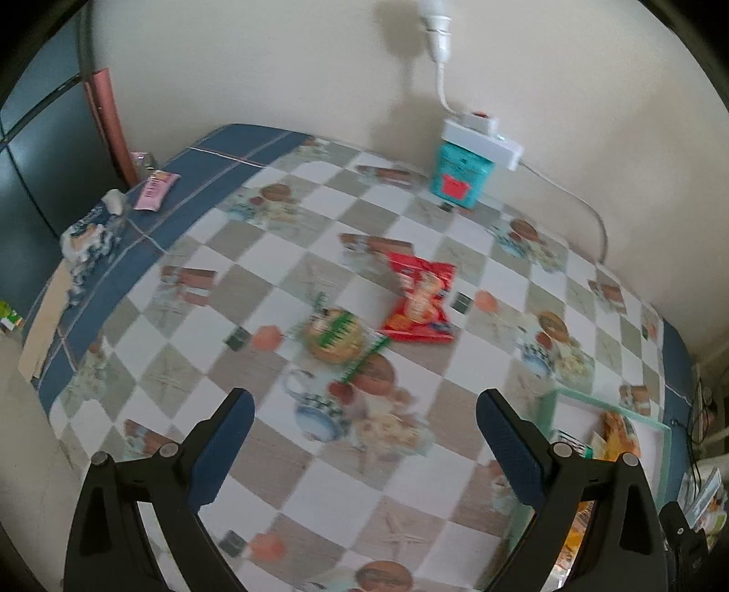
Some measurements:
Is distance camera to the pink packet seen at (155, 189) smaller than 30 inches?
Yep.
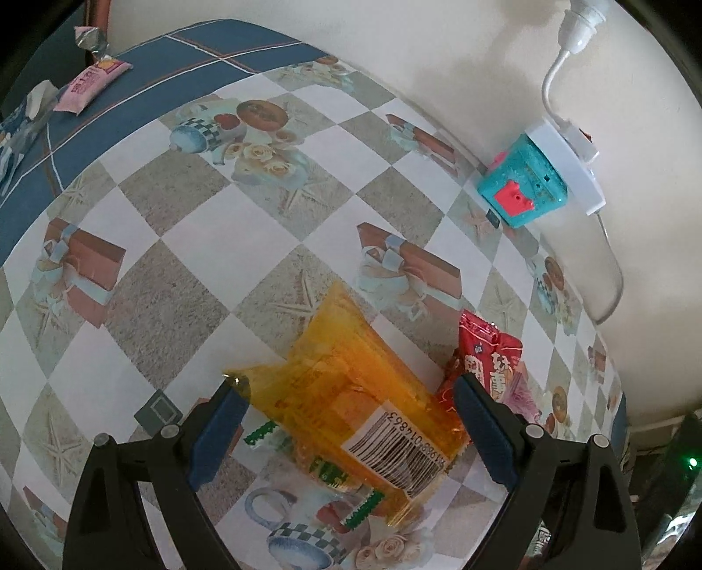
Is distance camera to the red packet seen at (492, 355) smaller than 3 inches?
Nope.
